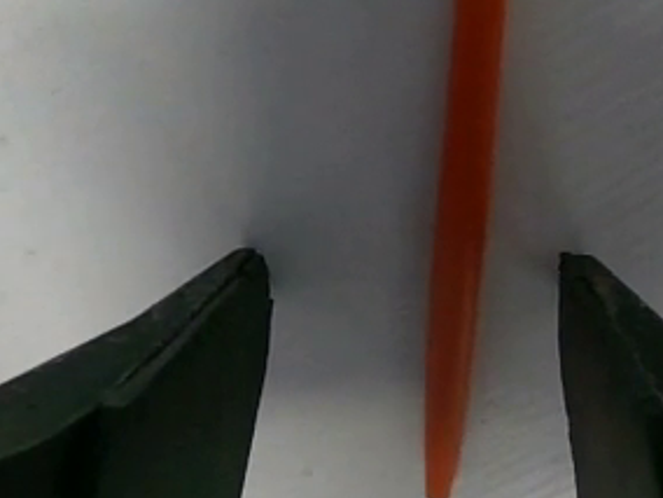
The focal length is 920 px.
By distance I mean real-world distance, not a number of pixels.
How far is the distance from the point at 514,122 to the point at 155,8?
0.170 ft

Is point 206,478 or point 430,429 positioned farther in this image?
point 430,429

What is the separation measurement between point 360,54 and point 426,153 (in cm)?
1.8

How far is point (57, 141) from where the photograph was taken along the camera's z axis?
0.459 ft

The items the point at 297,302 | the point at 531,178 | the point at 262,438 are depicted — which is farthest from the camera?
the point at 262,438

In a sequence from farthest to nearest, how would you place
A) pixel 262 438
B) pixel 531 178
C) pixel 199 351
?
pixel 262 438, pixel 531 178, pixel 199 351

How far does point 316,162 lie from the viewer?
13.7 cm

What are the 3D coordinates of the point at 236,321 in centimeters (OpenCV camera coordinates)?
(-1.2, 0.9, 12.6)

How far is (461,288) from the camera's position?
0.147 m

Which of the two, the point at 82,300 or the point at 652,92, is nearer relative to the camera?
the point at 652,92

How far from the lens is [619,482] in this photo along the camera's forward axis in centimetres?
9.0

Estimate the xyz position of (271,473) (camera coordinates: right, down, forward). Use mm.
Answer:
(-11, 43, 184)

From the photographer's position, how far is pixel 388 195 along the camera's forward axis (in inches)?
5.49

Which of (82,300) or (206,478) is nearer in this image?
(206,478)

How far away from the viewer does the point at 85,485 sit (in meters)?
0.079

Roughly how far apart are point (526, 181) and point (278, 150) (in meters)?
0.037

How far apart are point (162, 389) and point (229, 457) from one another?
3.2 cm

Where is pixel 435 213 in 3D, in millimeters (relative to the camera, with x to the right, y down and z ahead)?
(16, -5, 140)

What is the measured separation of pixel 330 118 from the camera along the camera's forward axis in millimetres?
132

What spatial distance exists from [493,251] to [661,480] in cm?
7.5

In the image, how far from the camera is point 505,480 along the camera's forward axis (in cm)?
17.9

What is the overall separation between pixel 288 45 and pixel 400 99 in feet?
0.057

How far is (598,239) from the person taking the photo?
14.0cm
